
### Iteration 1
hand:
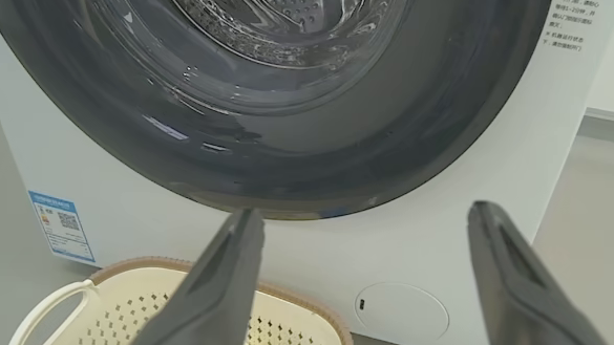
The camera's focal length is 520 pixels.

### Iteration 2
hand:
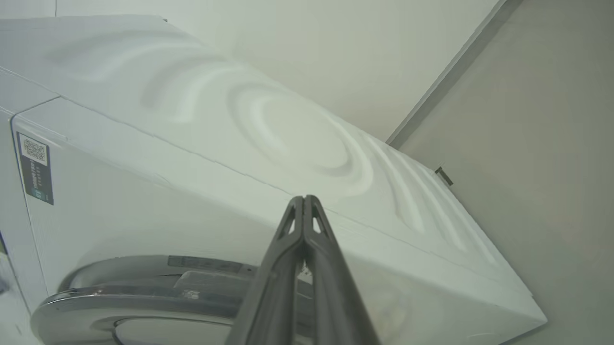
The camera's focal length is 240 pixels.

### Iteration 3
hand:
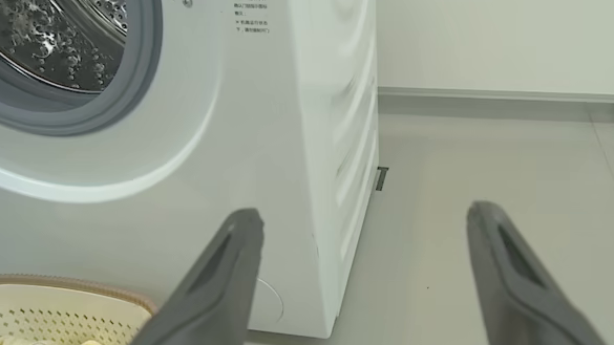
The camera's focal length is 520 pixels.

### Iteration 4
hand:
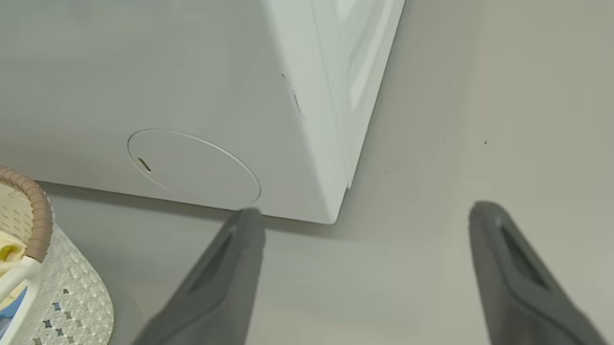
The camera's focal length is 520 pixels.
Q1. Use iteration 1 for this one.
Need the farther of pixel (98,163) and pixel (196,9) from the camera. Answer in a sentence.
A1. It's pixel (98,163).

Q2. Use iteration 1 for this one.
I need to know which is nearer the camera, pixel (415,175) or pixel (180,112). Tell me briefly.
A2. Pixel (415,175).

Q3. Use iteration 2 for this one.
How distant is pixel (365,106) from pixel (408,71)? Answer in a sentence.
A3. I'd say 15.7 centimeters.

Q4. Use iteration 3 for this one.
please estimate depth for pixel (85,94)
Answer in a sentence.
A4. That's 58.4 centimeters.

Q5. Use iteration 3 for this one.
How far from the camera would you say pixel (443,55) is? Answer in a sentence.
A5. I'd say 105.7 centimeters.

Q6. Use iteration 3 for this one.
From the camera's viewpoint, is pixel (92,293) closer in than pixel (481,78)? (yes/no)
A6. yes

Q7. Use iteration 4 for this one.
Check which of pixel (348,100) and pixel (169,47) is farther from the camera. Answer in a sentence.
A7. I'd go with pixel (348,100).

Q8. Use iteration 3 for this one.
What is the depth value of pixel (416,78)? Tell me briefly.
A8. Around 109.7 centimeters.

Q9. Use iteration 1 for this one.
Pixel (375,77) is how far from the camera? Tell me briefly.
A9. Somewhere near 41.2 centimeters.

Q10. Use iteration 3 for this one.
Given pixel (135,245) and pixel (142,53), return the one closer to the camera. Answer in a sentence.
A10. That would be pixel (142,53).

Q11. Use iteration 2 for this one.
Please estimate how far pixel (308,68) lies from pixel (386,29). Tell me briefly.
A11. Just about 23.7 centimeters.

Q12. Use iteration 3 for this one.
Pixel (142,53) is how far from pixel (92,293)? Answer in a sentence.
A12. The distance is about 29.0 centimeters.

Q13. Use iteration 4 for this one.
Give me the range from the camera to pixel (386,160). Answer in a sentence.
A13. It's 49.8 centimeters away.

